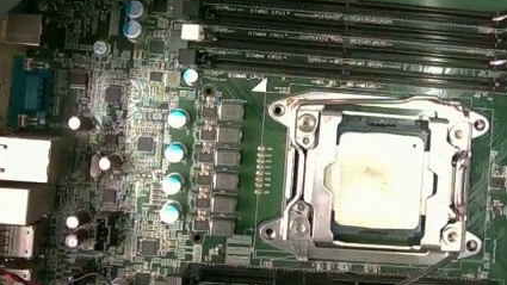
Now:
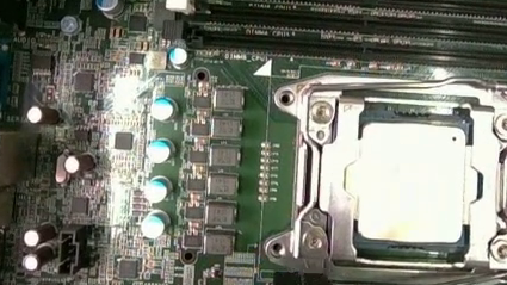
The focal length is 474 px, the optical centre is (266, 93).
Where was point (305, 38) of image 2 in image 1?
[295, 61]
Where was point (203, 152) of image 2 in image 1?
[210, 153]
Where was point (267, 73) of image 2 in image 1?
[263, 89]
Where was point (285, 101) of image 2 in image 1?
[277, 113]
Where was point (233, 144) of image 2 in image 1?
[234, 148]
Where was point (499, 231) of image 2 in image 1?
[449, 221]
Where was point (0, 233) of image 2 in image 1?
[45, 217]
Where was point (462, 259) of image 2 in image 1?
[418, 242]
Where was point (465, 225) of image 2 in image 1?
[422, 216]
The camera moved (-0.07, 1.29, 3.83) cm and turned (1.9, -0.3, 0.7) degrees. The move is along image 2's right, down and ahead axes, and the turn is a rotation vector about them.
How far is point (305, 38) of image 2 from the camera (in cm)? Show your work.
Same point in image 1: (295, 61)
Lens distortion: small
Without the rotation = (295, 61) rotated by (-1.9, 0.3, -0.7) degrees = (297, 76)
Disparity in y = 76 − 38 = 38 px
Pixels from centre = 76 − 93 = -17 px
Depth = (focal length × move down − pixels from centre × move ahead) ÷ disparity = (474 × 1.29 − (-17) × 3.83) ÷ 38 = (611.46 − (-65.11)) ÷ 38 = 676.57 ÷ 38 = 17.8 cm
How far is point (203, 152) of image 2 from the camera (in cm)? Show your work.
Same point in image 1: (210, 153)
Lens distortion: small
Without the rotation = (210, 153) rotated by (-1.9, 0.3, -0.7) degrees = (213, 170)
Disparity in y = 170 − 152 = 18 px
Pixels from centre = 170 − 93 = 77 px
Depth = (focal length × move down − pixels from centre × move ahead) ÷ disparity = (474 × 1.29 − 77 × 3.83) ÷ 18 = (611.46 − 294.91) ÷ 18 = 316.55 ÷ 18 = 17.6 cm
